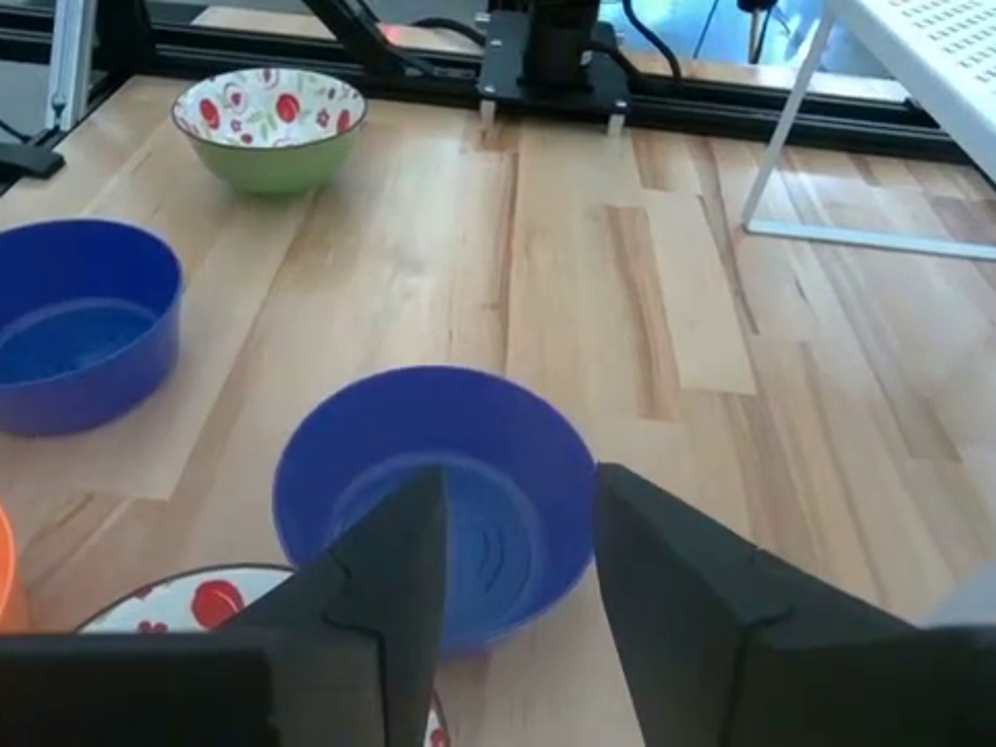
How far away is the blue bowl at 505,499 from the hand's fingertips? 18.9 centimeters
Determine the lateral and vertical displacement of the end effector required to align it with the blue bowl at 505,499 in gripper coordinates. 0.7 centimeters to the right, 9.6 centimeters down
